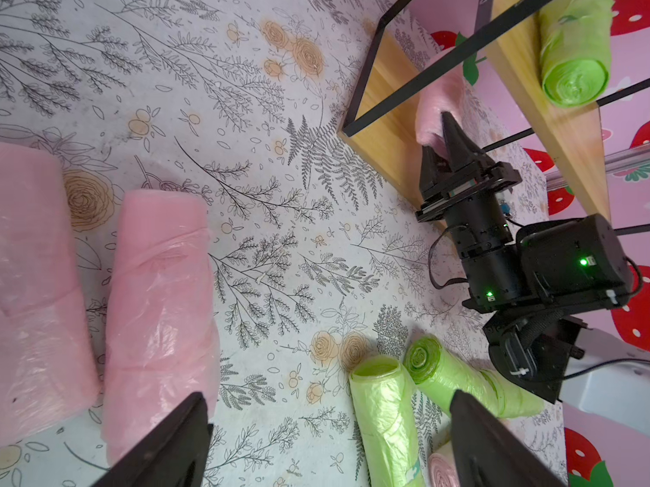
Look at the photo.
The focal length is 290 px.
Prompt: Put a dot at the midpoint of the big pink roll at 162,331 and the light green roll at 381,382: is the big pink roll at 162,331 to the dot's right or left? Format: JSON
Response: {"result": "left"}

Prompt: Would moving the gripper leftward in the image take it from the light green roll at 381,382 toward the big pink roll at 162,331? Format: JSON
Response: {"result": "yes"}

